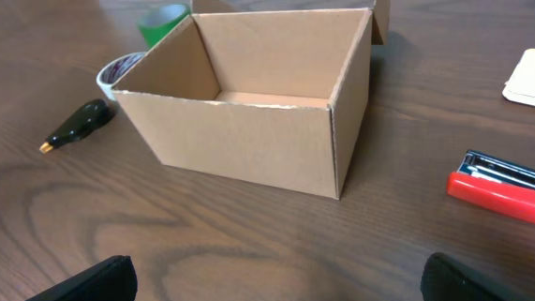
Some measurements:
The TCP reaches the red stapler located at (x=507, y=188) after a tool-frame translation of 16.3 cm to the right, 3.1 cm down and 11.8 cm forward.
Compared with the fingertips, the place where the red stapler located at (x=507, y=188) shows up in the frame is higher.
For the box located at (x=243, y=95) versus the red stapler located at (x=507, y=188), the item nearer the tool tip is the red stapler.
